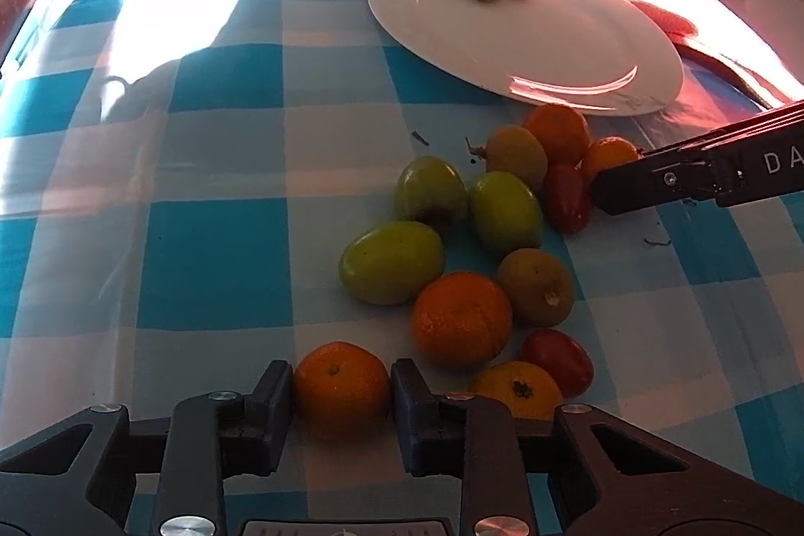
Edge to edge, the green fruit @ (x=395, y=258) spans 3.6 cm.
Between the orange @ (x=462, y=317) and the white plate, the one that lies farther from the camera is the white plate.
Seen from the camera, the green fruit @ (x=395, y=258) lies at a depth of 17.6 cm.
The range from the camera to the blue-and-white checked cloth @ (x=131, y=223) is 20.3 cm.
